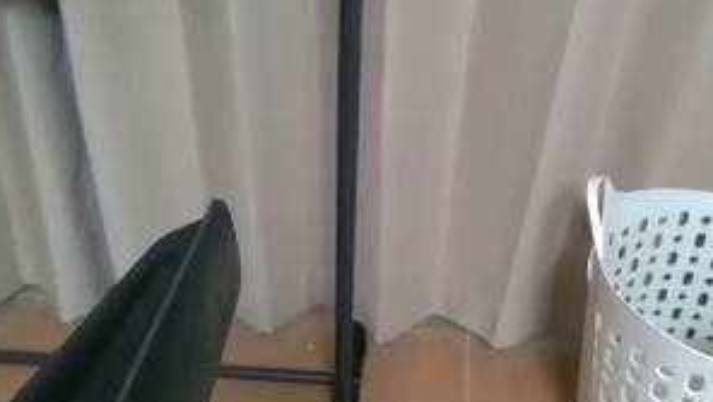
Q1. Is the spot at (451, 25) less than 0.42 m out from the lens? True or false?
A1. False.

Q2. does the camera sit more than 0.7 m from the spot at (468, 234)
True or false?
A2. True.

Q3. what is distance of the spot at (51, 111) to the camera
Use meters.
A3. 1.059

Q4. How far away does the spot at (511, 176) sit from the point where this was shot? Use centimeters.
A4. 106.1

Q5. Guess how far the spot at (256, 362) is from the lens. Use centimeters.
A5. 121.0

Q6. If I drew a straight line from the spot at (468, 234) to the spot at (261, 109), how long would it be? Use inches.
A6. 14.0

